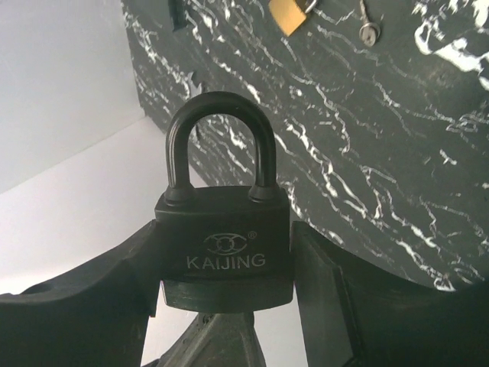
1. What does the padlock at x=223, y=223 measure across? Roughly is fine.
Probably around 5 centimetres.
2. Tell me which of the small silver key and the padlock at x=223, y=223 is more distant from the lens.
The small silver key.
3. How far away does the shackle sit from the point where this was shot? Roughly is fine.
About 12 centimetres.
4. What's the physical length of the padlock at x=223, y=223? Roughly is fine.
Best guess, 9 centimetres.
